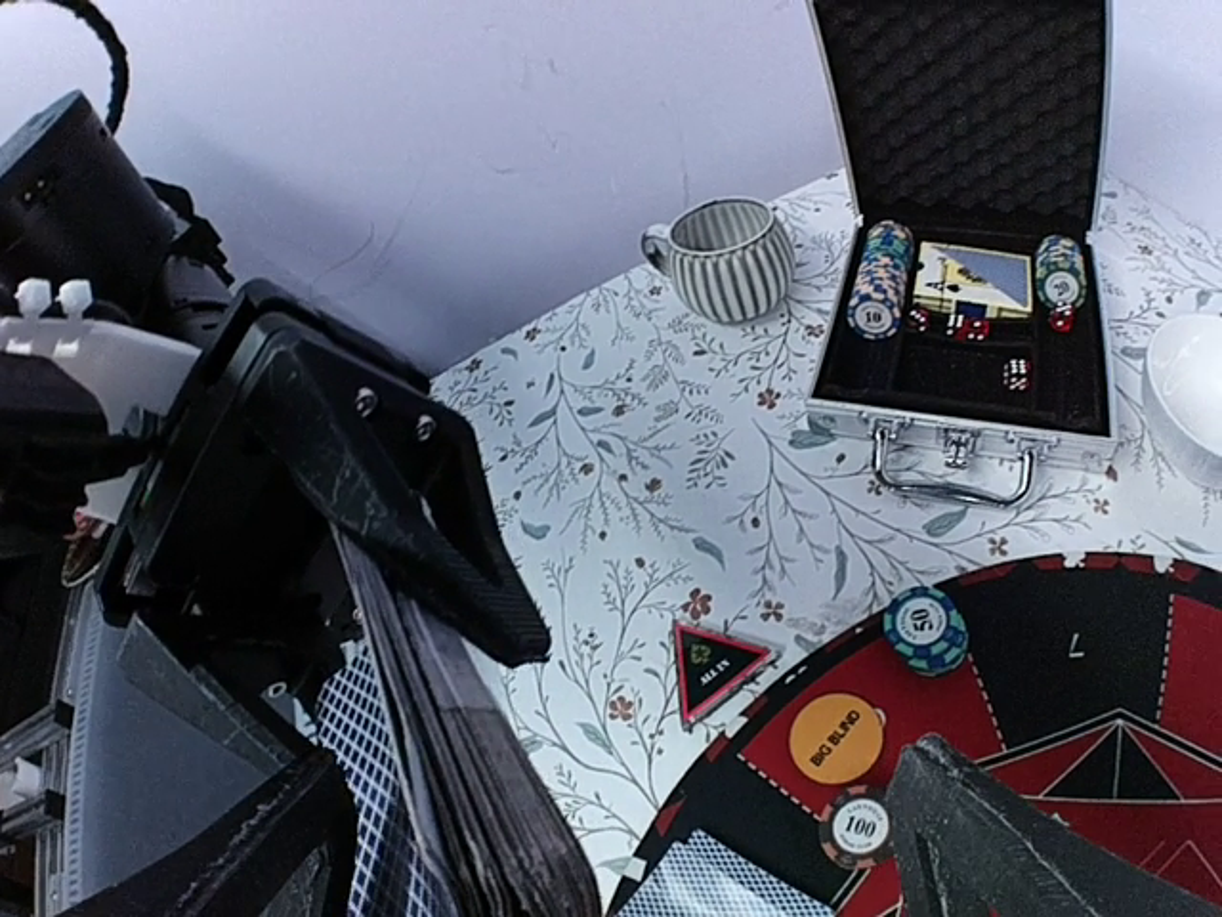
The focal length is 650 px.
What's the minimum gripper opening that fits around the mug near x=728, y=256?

9.7 centimeters

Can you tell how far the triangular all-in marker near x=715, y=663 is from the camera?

34.5 centimeters

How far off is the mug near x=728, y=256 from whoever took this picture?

45.6 centimeters

